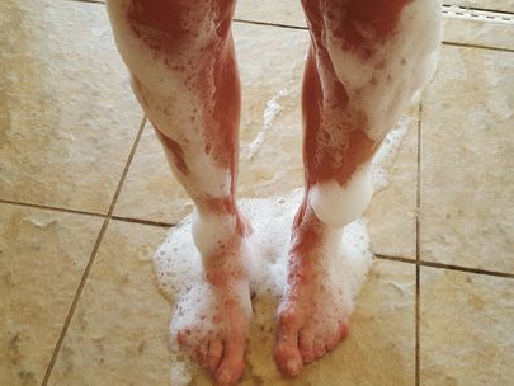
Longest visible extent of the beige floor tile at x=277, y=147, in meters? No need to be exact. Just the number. 0.4
